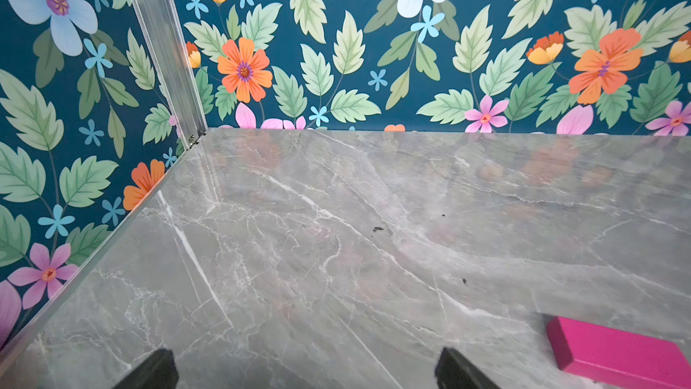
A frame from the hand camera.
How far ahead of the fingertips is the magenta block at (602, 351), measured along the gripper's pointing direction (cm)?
About 4.7 centimetres along the axis.
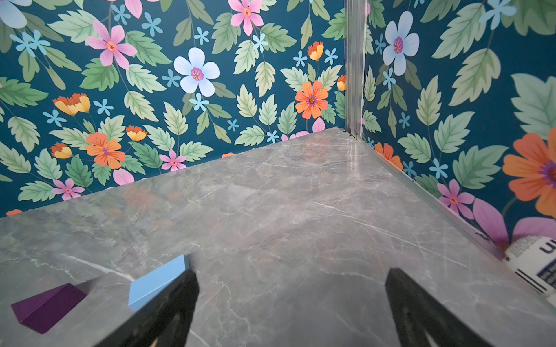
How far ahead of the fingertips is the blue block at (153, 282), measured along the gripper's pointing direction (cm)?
About 8.6 centimetres along the axis.
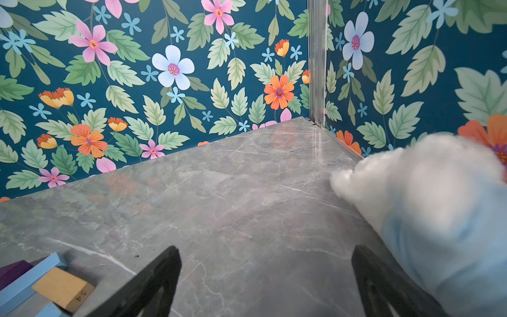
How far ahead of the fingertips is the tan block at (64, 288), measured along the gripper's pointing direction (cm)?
About 6.2 centimetres along the axis.
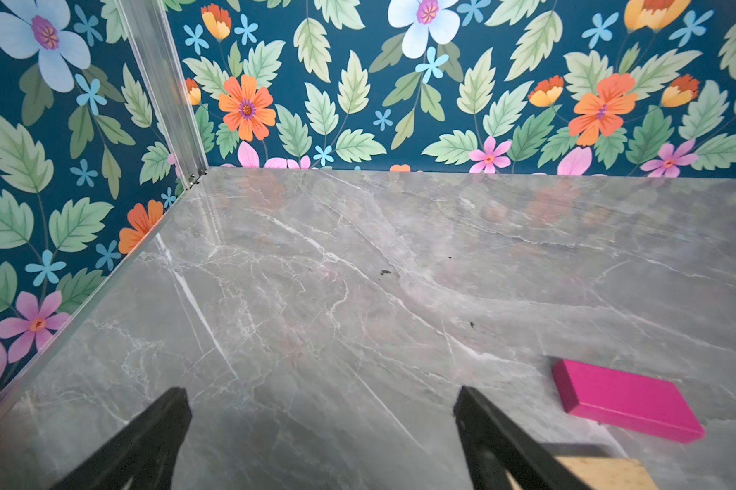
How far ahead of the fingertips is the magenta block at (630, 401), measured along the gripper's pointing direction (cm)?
About 4.6 centimetres along the axis.
